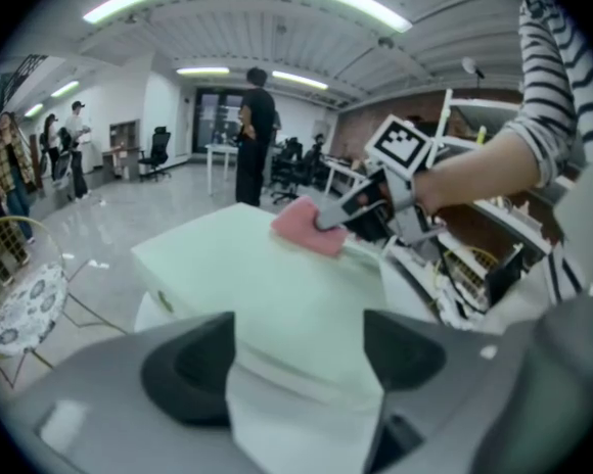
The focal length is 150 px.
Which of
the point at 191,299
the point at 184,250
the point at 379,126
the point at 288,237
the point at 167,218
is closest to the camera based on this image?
the point at 191,299

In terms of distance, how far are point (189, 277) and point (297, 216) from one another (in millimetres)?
166

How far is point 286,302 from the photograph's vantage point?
0.149m

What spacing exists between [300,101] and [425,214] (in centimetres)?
552.7

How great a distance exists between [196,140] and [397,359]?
6.341m

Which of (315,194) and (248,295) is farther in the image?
(315,194)

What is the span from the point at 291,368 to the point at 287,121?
213.87 inches

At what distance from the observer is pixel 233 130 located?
4.252 m

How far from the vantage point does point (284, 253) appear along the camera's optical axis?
219 mm

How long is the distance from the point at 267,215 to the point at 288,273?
0.166 m

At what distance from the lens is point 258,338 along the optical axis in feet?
0.365

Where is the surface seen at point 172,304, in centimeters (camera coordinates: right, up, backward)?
(-12.9, -7.0, -12.7)

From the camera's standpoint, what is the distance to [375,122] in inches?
105.74

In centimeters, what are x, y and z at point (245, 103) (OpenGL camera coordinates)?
(-48.8, 127.7, -116.6)

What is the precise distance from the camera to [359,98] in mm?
3043

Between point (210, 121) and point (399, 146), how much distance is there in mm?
6093

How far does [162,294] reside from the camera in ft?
0.427

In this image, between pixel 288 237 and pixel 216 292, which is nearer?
pixel 216 292

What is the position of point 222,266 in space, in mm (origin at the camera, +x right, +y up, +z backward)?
(-86, -34, -168)

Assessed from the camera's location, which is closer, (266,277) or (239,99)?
(266,277)

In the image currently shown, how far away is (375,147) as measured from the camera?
0.155 meters

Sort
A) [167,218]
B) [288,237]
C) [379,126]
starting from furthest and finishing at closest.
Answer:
[379,126] → [167,218] → [288,237]

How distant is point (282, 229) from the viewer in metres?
0.245
